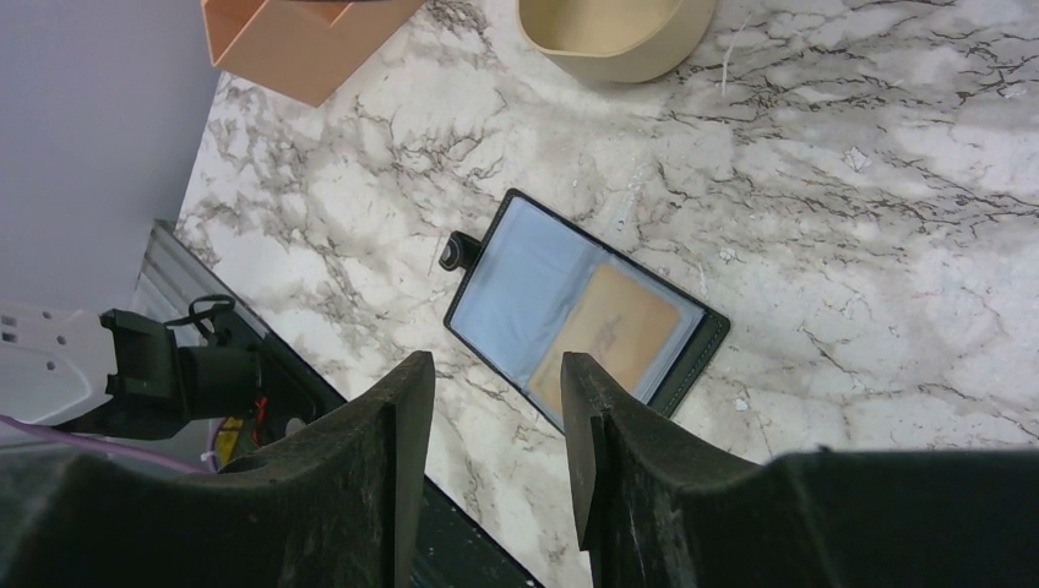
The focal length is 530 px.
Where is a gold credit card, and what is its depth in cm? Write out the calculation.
Position in the image: (621, 321)
Edge pixels: (563, 326), (644, 374)
Apparent size = sqrt((644 - 563)**2 + (374 - 326)**2) = 94 px
Physical size ~ 5.3 cm
Depth = focal length * physical size / apparent size = 530 * 5.3 / 94 = 29.9 cm
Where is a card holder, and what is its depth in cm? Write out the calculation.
Position in the image: (556, 294)
Edge pixels: (444, 250), (682, 398)
Apparent size = sqrt((682 - 444)**2 + (398 - 250)**2) = 280 px
Physical size ~ 16.0 cm
Depth = focal length * physical size / apparent size = 530 * 16.0 / 280 = 30.3 cm
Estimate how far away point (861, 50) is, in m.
0.237
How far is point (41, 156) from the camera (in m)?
0.530
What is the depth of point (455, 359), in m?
0.359
